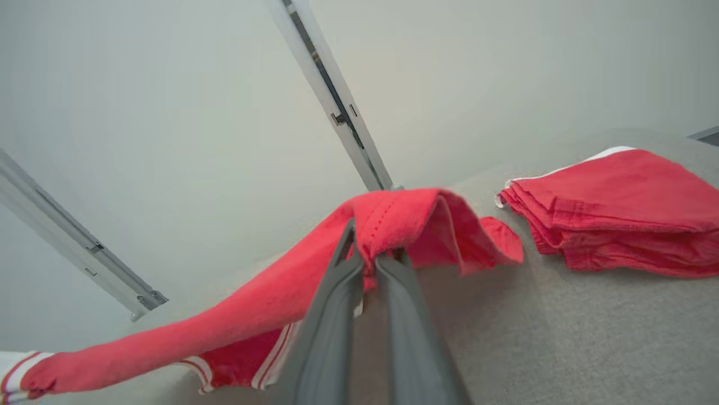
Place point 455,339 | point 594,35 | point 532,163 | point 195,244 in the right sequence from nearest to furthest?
point 455,339 → point 532,163 → point 594,35 → point 195,244

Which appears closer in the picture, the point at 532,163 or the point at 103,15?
the point at 532,163

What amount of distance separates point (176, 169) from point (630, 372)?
39.66 inches

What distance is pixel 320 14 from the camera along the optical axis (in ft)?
2.074

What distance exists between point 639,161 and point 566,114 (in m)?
0.526

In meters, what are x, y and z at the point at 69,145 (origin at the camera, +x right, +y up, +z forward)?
(-0.885, 0.171, 0.806)

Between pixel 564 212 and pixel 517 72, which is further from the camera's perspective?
pixel 517 72

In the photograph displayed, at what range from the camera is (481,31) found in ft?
2.047

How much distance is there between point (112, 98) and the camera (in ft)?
2.420

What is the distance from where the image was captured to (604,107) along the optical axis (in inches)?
26.80

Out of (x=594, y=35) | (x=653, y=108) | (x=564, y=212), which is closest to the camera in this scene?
(x=564, y=212)

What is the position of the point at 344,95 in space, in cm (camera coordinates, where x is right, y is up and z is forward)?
(-3.8, 27.3, 71.3)

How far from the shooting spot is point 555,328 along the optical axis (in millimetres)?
205

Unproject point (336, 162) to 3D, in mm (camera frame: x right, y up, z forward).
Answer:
(-66, 111, 802)

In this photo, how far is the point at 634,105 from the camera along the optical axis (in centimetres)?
67.1

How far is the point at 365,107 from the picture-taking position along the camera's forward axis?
723 millimetres

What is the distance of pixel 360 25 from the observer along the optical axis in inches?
25.01

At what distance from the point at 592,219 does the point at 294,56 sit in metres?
0.690

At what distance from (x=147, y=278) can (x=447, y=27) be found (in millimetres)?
1321

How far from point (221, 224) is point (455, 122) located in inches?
31.34

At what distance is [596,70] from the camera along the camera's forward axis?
0.641 meters

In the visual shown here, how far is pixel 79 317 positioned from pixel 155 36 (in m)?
0.860

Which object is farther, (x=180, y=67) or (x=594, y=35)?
(x=180, y=67)
